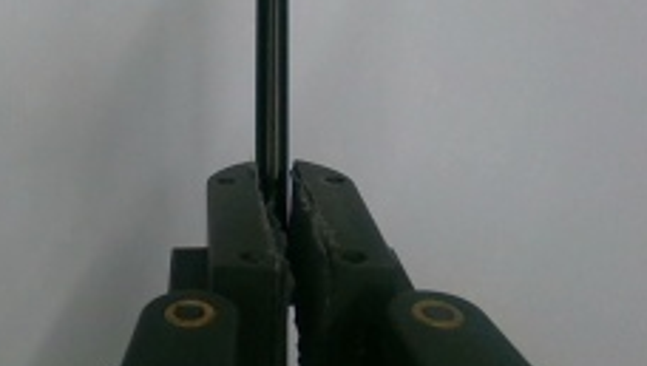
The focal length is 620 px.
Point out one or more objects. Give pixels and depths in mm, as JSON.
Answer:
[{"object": "rod", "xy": [268, 7], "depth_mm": 97}]

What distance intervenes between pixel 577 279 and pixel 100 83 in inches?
5.32

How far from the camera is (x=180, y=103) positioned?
165 millimetres

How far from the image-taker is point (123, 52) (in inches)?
6.51

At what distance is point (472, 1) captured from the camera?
0.181m

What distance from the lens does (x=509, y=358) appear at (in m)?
0.069

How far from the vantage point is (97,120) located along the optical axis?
0.161 meters

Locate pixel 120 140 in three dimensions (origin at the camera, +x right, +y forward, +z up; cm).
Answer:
(-5.5, 16.0, 1.2)

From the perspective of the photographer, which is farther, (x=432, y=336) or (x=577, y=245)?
(x=577, y=245)

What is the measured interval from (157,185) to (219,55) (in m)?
0.040

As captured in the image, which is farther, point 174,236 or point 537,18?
point 537,18

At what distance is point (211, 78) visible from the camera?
0.548ft

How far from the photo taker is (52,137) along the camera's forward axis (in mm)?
158

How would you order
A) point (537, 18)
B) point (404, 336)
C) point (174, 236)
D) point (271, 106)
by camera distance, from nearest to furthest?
1. point (404, 336)
2. point (271, 106)
3. point (174, 236)
4. point (537, 18)

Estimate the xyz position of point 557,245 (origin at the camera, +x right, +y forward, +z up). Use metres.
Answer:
(0.059, 0.170, -0.016)

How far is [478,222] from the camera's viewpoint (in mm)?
168

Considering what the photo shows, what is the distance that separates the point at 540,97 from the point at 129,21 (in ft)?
0.377
